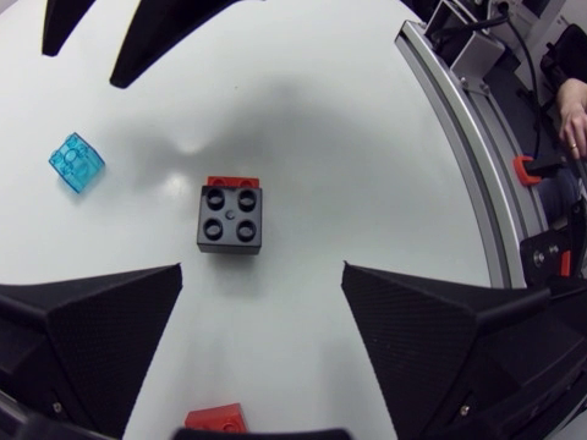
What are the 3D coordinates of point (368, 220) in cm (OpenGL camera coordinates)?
(5.3, -0.1, -19.2)

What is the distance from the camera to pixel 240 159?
0.618 feet

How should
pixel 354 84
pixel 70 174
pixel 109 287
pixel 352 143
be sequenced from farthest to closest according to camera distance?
pixel 354 84 → pixel 352 143 → pixel 70 174 → pixel 109 287

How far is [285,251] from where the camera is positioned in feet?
0.569

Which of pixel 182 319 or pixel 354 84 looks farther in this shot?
pixel 354 84

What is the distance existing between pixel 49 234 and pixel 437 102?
366 mm

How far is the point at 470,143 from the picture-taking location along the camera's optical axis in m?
0.210

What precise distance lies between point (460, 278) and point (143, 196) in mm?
245

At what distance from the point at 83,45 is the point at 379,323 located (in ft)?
1.225

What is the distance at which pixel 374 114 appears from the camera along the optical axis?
0.751 feet

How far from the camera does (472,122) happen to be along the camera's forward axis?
0.203m

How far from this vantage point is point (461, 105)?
0.211 metres

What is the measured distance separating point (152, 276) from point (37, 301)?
47 mm

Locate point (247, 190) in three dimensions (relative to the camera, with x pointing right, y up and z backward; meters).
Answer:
(-0.023, 0.015, -0.138)

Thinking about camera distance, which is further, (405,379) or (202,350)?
(202,350)

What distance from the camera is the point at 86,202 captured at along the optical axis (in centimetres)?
15.5

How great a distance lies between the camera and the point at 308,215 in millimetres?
184

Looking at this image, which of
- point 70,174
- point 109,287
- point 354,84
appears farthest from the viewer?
point 354,84

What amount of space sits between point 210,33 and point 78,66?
0.150m

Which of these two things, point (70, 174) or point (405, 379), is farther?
point (70, 174)

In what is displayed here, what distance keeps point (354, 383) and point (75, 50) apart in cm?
41.5

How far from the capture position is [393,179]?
8.20 inches

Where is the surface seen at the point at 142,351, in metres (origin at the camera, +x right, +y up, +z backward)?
(-0.048, -0.045, -0.074)
